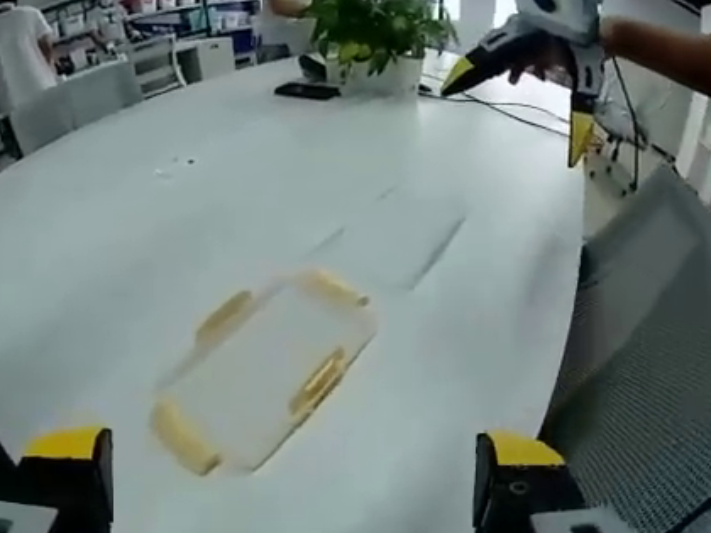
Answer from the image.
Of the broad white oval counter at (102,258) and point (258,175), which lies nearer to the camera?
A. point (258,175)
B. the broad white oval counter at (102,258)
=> B
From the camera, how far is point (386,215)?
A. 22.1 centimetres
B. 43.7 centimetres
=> B
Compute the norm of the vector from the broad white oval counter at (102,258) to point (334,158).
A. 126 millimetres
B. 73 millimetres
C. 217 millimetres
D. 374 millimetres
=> D
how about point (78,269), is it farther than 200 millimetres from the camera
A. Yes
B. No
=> A
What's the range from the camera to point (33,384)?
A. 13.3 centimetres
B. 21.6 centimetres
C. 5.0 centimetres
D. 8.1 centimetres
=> B
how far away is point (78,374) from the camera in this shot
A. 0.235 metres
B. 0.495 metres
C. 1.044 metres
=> A
